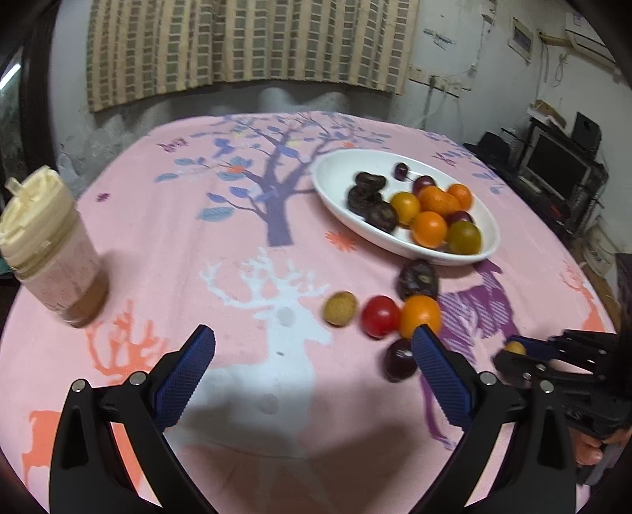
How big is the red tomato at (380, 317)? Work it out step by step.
Real span ≈ 3.1 cm
Opposite edges: (380, 295), (380, 338)
Span in pixels = 338 - 295 = 43 px
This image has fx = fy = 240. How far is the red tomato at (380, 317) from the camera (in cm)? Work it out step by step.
Distance = focal length * real span / span in pixels = 240 * 3.1 / 43 = 17.3 cm
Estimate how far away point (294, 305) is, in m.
0.18
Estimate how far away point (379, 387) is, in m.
0.14
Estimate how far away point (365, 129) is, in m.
0.56
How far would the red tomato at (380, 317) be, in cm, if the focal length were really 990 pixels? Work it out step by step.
Distance = focal length * real span / span in pixels = 990 * 3.1 / 43 = 71.4 cm
